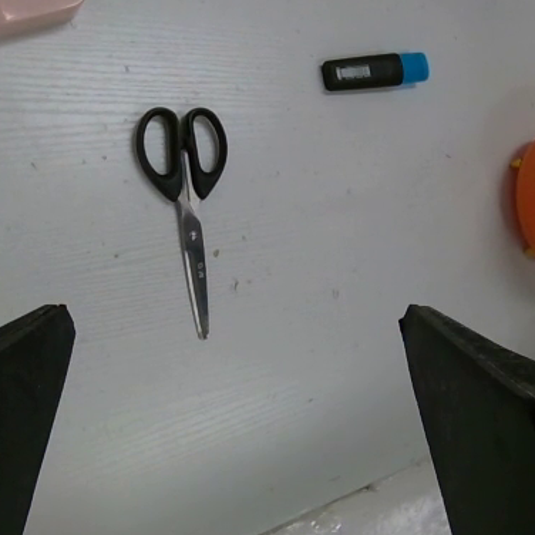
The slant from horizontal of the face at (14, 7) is 7°.
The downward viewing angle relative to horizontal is 59°.
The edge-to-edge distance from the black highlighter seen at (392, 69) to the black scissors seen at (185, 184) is 0.11 m.
